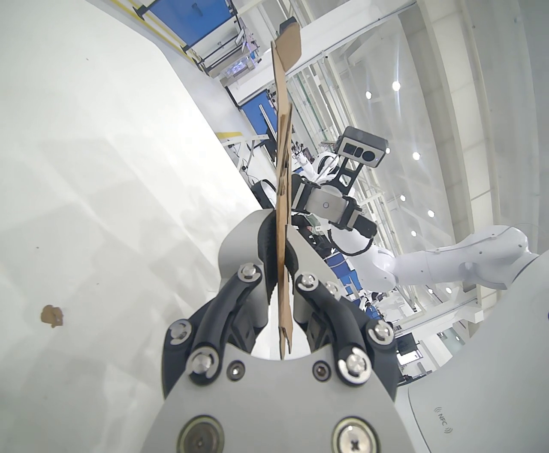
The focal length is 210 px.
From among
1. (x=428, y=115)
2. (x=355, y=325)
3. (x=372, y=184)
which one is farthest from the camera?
(x=372, y=184)

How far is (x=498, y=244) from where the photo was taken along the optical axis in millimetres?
391

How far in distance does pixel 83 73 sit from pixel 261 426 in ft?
1.18

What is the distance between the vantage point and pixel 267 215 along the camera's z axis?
0.12m

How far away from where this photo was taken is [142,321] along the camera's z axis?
0.522 feet

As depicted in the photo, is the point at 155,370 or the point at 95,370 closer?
the point at 95,370

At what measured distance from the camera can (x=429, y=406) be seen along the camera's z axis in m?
0.31

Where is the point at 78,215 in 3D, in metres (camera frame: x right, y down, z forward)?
(-0.157, -0.009, 0.151)

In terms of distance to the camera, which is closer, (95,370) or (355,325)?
(355,325)

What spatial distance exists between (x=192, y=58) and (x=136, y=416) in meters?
4.67

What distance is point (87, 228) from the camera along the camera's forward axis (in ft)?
0.50

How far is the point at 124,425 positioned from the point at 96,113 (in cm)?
28.5

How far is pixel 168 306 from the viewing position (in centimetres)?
18.8

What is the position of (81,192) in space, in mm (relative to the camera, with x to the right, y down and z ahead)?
(-165, -28, 161)

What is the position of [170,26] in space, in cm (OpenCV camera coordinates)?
(-149.6, -270.3, 256.2)

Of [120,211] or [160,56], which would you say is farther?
[160,56]

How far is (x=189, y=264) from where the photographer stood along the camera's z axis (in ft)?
0.80

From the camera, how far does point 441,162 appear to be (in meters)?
4.50

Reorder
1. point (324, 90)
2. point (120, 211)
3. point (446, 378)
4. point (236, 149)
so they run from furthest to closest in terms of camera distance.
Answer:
1. point (324, 90)
2. point (236, 149)
3. point (446, 378)
4. point (120, 211)

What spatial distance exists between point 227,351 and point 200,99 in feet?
12.05

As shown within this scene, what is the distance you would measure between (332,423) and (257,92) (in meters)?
5.80

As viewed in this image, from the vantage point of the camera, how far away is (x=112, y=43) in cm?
29.6

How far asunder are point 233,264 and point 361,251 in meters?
0.34
